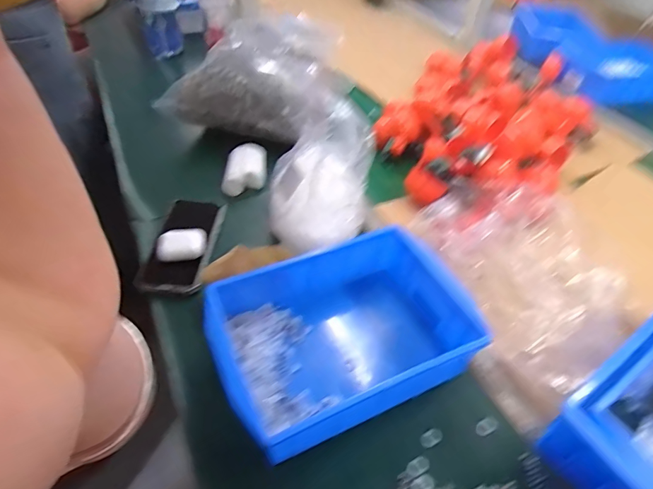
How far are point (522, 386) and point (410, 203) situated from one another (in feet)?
1.025

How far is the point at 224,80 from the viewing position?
66.0cm

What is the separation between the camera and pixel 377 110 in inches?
34.30

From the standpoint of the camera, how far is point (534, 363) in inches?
18.12

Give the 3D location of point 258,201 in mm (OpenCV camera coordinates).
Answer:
(-101, -64, 625)

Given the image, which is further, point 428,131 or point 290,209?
point 428,131

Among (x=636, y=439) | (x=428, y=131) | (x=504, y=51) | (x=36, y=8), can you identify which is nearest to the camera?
(x=636, y=439)

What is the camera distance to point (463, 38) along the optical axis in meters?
1.138

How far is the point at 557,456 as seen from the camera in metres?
0.378

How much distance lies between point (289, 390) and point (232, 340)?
7.6cm

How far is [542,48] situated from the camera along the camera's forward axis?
38.99 inches

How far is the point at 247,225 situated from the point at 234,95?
22.6 cm

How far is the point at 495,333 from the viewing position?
466mm

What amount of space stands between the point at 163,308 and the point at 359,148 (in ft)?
0.969

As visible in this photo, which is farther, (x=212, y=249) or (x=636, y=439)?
(x=212, y=249)

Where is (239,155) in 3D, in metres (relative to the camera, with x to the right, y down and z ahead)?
(-0.134, -0.136, 0.650)

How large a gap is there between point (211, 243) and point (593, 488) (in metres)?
0.472

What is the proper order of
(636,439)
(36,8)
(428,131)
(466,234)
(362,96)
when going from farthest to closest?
(362,96), (428,131), (36,8), (466,234), (636,439)

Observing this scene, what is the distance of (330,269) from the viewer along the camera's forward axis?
488 mm

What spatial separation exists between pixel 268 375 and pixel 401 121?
1.649 feet

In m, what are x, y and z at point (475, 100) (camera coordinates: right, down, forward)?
(0.292, -0.282, 0.829)

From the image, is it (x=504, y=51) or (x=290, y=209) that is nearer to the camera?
(x=290, y=209)

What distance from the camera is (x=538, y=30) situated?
1.010 m
